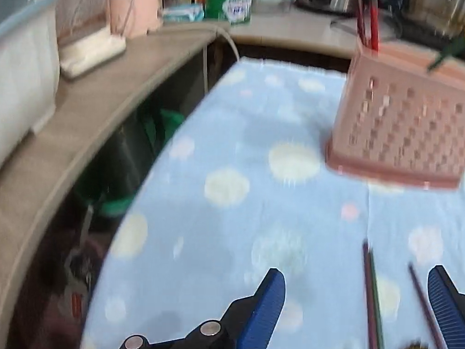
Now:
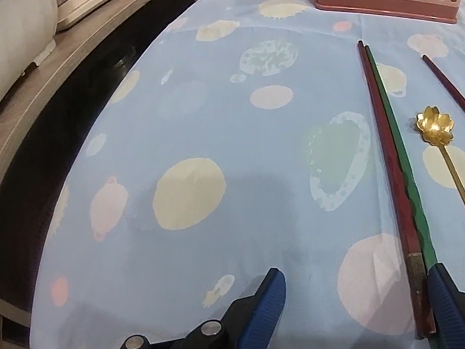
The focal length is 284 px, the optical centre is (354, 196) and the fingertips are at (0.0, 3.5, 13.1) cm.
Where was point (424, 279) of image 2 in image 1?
out of view
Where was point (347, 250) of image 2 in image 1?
out of view
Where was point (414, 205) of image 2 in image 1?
out of view
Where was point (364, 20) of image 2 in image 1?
[372, 203]
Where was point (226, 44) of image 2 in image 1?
[236, 219]
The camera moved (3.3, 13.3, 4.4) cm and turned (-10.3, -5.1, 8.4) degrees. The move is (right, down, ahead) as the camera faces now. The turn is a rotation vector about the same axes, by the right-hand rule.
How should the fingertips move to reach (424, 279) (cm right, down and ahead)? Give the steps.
In image 1: out of view, so can't triangulate
Depth ≈ 12.5 cm
Right of the camera ≈ 3.2 cm
Down from the camera ≈ 3.9 cm
Offset = (right, down, depth) - fingertips = (3.2, 3.9, 12.5) - (0.0, 3.5, 13.1) = (3.2, 0.4, -0.6) cm
Would closing now pinch that exact spot? maybe
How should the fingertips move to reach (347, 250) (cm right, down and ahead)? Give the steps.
In image 1: out of view, so can't triangulate
Depth ≈ 13.3 cm
Right of the camera = (x - centre x) * depth / focal length = (347 - 354) * 13.3 / 284 = -0.3 cm
Down from the camera = (y - centre y) * depth / focal length = (250 - 196) * 13.3 / 284 = 2.5 cm
Offset = (right, down, depth) - fingertips = (-0.3, 2.5, 13.3) - (0.0, 3.5, 13.1) = (-0.3, -1.0, 0.2) cm
Would closing now pinch that exact spot? yes
